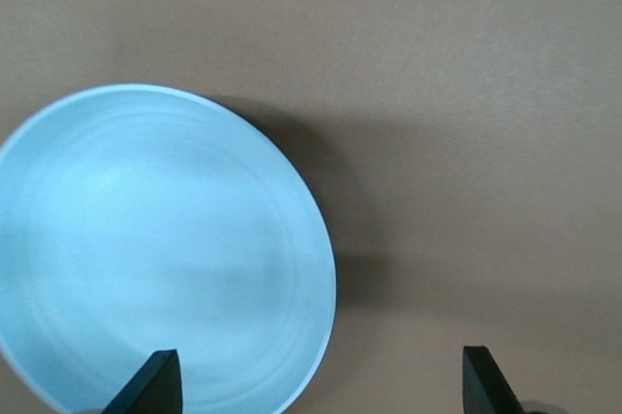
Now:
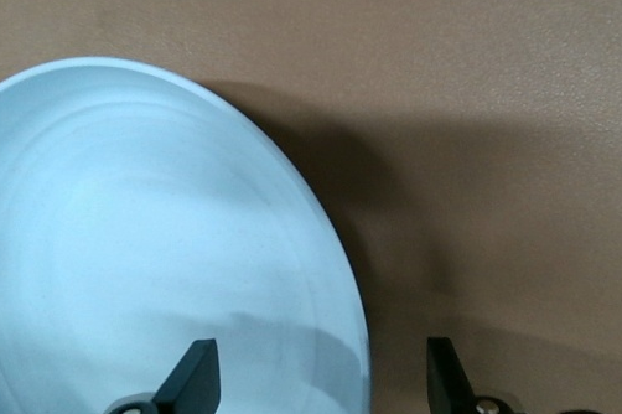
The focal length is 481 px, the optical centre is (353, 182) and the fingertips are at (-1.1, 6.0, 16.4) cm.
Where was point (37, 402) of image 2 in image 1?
[77, 341]
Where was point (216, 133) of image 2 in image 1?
[216, 131]
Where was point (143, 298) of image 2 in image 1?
[161, 254]
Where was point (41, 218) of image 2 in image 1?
[74, 202]
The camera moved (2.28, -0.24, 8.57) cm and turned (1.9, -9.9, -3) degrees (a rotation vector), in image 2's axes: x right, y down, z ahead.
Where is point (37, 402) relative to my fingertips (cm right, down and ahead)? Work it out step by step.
In image 1: (77, 341)
Lens distortion: small
With the camera's turn undone = (77, 341) rotated by (-1.9, 9.9, 3) degrees = (169, 334)
Disparity in x = 169 - 37 = 132 px
Pixels from centre = 169 - 353 = -184 px
Depth = (focal length * move right - pixels from centre * move ahead) / disparity = (481 * 2.28 - (-184) * 8.57) / 132 = (1096.68 - (-1576.88)) / 132 = 2673.56 / 132 = 20.3 cm
Right of the camera ≈ -13.5 cm
Down from the camera ≈ 9.4 cm
Offset = (right, down, depth) - fingertips = (-13.5, 9.4, 20.3) - (-1.1, 6.0, 16.4) = (-12.4, 3.4, 3.9) cm
Between the fingers? no
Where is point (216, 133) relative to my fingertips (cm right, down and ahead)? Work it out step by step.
In image 1: (216, 131)
Lens distortion: small
With the camera's turn undone = (216, 131) rotated by (-1.9, 9.9, 3) degrees = (305, 144)
Disparity in x = 305 - 216 = 89 px
Pixels from centre = 305 - 353 = -48 px
Depth = (focal length * move right - pixels from centre * move ahead) / disparity = (481 * 2.28 - (-48) * 8.57) / 89 = (1096.68 - (-411.36)) / 89 = 1508.04 / 89 = 16.9 cm
Right of the camera = (x - centre x) * depth / focal length = (216 - 353) * 16.9 / 481 = -4.8 cm
Down from the camera = (y - centre y) * depth / focal length = (133 - 182) * 16.9 / 481 = -1.7 cm
Offset = (right, down, depth) - fingertips = (-4.8, -1.7, 16.9) - (-1.1, 6.0, 16.4) = (-3.7, -7.7, 0.5) cm
Between the fingers? no
